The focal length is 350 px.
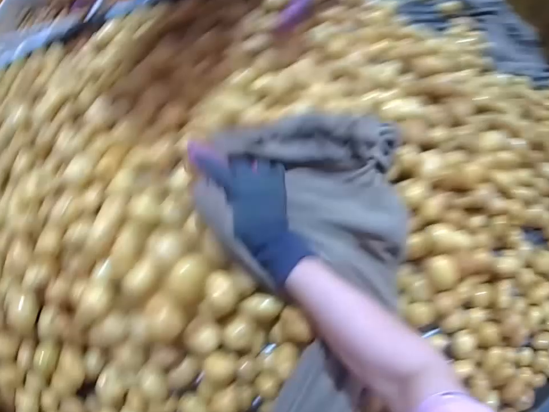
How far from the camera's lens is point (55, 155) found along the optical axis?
44.6 cm

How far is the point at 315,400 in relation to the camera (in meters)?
0.363

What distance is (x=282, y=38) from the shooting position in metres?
0.547

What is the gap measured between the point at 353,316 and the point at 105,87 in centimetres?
50.1

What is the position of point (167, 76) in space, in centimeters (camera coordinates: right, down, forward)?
(-17.4, -20.2, 51.0)

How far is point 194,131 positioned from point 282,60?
0.186m

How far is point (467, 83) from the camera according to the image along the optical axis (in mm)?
568

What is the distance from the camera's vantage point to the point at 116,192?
0.430 metres

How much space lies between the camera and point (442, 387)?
240mm

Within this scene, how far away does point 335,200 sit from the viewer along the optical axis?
439mm

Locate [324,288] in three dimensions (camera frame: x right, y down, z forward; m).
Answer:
(0.051, 0.084, 0.350)

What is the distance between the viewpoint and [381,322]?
307mm

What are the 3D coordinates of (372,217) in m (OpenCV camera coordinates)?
(0.124, 0.015, 0.436)

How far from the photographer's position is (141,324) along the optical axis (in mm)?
367
